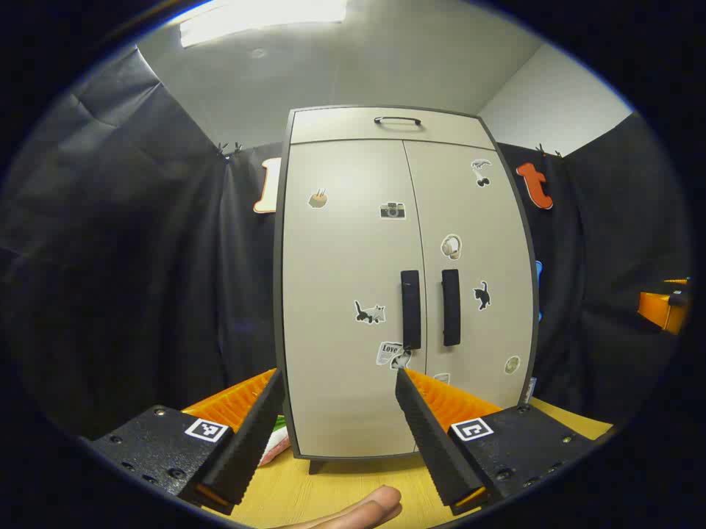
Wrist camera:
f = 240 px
From the camera's viewpoint, the closer of the black handle at (x=397, y=120) and the spot at pixel (x=498, y=307) is the spot at pixel (x=498, y=307).
The camera depth at the spot at pixel (x=383, y=414) is 35.7 cm.
The camera depth at the pale grey shoe cabinet at (x=348, y=411) is 35.8 cm.
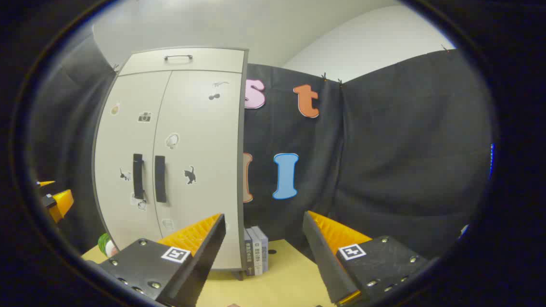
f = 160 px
From the camera's viewpoint, the closer of the cabinet at (x=204, y=127) and the spot at pixel (x=264, y=170) is the cabinet at (x=204, y=127).
The camera depth at the spot at pixel (x=316, y=44) is 157.3 cm.
The camera depth at the spot at pixel (x=298, y=198) is 93.8 cm.
